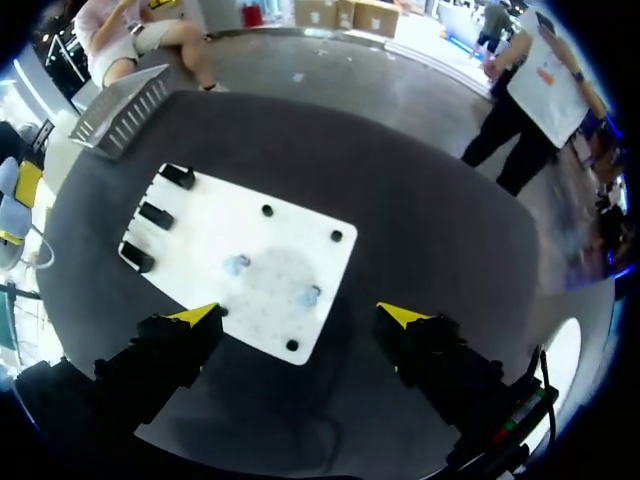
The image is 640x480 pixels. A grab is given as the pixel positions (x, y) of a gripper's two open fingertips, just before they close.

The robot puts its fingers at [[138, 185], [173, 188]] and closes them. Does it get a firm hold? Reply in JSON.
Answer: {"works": false, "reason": "slips"}

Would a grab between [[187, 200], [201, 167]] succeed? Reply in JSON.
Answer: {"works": true}

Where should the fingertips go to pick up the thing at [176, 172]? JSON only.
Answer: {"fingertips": [[160, 179], [205, 179]]}

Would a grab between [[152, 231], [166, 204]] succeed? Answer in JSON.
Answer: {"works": true}

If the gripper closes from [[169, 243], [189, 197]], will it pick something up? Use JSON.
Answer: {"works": false, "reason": "slips"}

